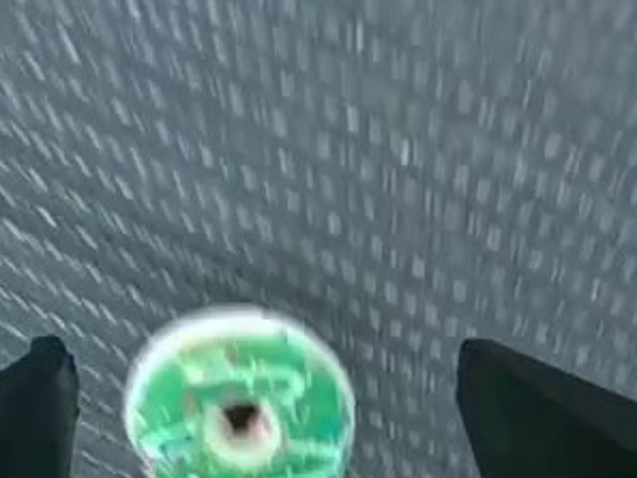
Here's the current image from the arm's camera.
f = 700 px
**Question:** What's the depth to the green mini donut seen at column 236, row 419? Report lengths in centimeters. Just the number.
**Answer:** 15

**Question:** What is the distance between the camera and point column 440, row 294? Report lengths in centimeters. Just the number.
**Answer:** 16

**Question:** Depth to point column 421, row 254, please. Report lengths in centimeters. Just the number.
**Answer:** 16

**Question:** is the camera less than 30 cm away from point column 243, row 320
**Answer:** Yes.

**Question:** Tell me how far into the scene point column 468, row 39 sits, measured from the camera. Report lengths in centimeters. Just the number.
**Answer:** 15

